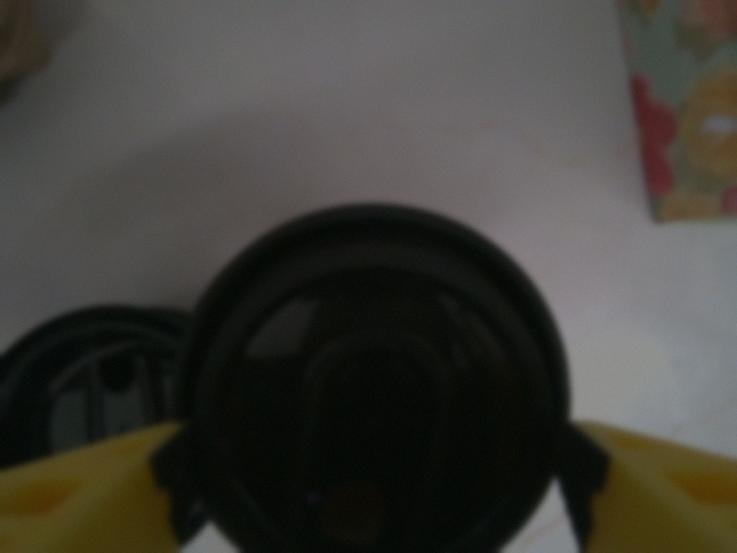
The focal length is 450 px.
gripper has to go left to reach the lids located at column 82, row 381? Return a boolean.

True

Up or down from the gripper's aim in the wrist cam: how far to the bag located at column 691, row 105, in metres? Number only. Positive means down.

-0.056

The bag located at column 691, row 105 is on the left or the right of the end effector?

right

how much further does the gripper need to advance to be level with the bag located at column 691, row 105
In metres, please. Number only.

0.117

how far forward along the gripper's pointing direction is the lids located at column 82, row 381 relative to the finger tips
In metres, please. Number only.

0.063

